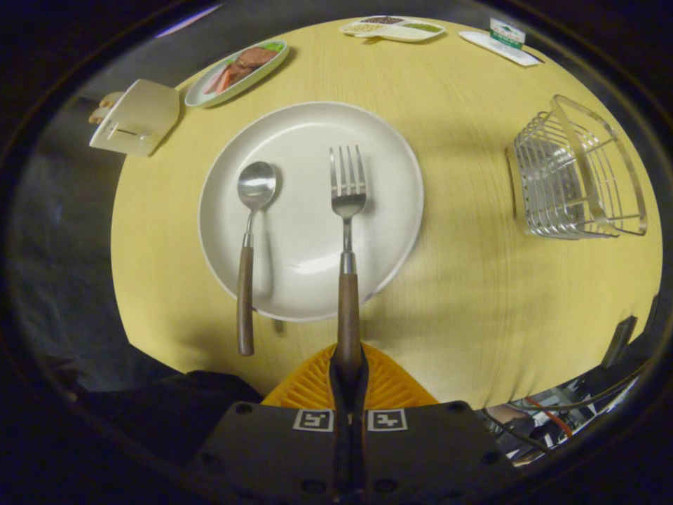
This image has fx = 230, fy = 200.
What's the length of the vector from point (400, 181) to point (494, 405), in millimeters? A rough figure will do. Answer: 285 millimetres
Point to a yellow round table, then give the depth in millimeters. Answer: (460, 294), 169 millimetres
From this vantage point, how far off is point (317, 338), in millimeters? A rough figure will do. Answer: 202 millimetres
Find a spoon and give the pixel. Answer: (249, 238)
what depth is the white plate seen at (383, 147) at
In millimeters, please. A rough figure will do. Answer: 175 millimetres
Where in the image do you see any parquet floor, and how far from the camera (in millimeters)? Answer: I can't spot any parquet floor.
